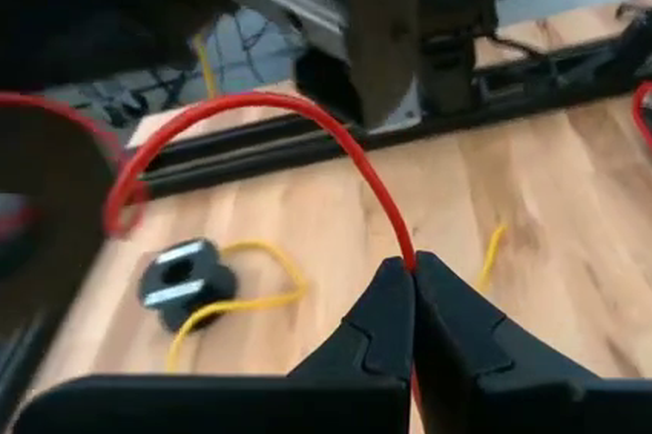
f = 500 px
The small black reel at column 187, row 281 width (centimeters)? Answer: 6.0 centimeters
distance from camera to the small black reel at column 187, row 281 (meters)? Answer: 0.366 meters
